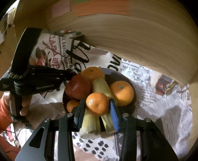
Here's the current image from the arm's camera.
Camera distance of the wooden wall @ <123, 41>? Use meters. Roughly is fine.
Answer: 0.22 m
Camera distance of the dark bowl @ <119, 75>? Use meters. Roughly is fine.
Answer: 0.23 m
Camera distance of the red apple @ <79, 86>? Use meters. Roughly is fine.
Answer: 0.14 m
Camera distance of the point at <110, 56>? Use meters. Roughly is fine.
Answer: 0.25 m
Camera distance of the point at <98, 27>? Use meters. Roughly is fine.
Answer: 0.22 m
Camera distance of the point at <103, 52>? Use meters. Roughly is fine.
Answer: 0.25 m
